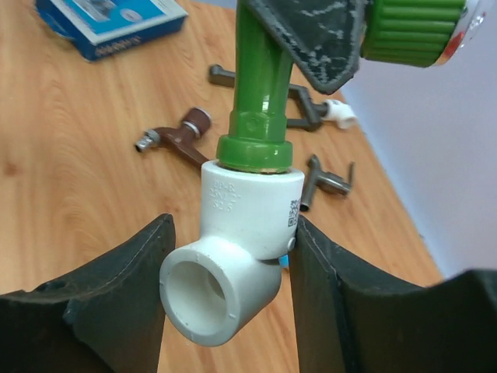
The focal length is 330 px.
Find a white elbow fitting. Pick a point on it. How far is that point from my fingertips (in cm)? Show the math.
Where the fingertips would meet: at (215, 225), depth ≈ 14.9 cm
White elbow fitting: at (219, 272), depth ≈ 10.5 cm
Forward = object depth - fingertip depth = 10.5 - 14.9 = -4.4 cm
Right of the fingertips ≈ 0.3 cm
Down from the fingertips ≈ 1.0 cm
Distance = √(forward² + right² + down²) = √((-4.4)² + 0.3² + 1.0²) = 4.5 cm
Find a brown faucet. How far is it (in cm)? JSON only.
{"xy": [171, 138], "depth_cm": 41.9}
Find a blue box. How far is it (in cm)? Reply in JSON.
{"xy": [105, 26], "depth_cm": 44.7}
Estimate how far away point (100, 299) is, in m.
0.068
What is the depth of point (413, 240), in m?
0.571
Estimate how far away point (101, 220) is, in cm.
35.2
